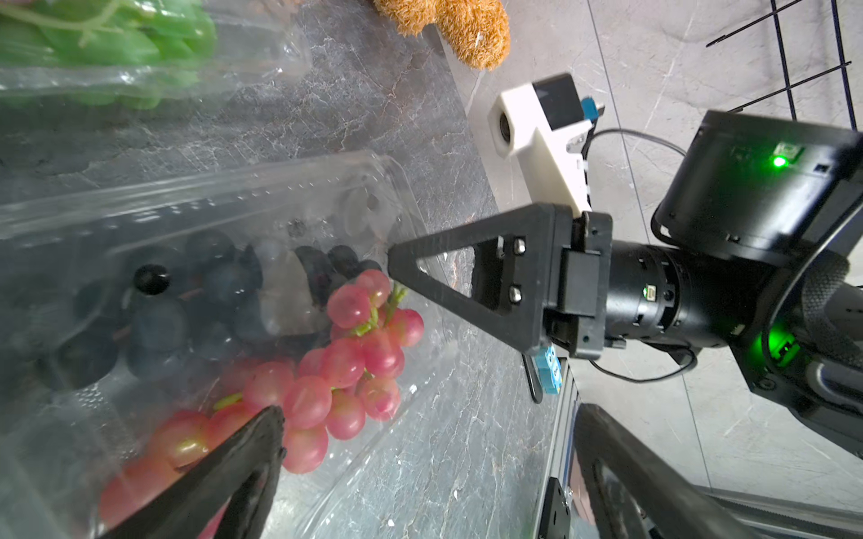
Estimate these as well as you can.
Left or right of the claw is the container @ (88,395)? Hmm, left.
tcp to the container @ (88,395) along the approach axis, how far The container @ (88,395): 1.5 centimetres.
